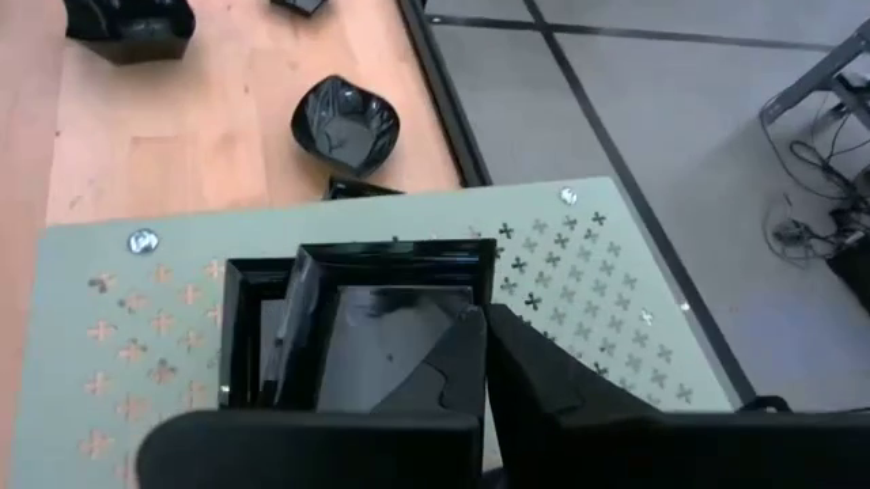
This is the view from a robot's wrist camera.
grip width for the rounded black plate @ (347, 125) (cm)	8
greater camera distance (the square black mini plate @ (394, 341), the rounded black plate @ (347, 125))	rounded black plate
